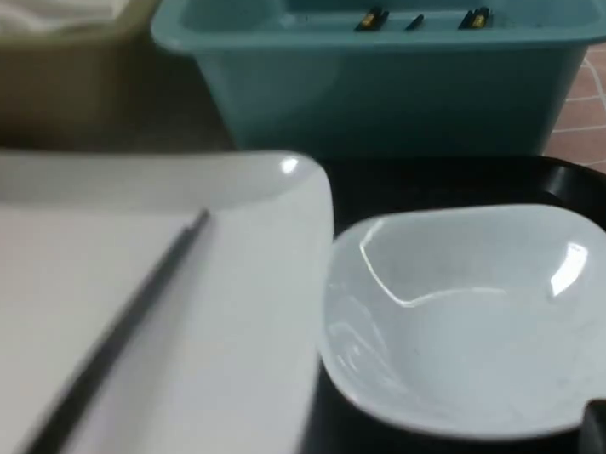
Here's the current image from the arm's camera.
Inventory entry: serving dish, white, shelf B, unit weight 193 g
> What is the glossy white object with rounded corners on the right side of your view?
It is a shallow, empty white dish.
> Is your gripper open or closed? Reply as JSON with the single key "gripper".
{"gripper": "open"}
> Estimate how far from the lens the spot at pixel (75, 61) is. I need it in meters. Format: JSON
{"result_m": 0.41}
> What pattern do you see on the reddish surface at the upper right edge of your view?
Brick-like pattern with pale lines
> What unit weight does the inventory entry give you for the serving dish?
193 g
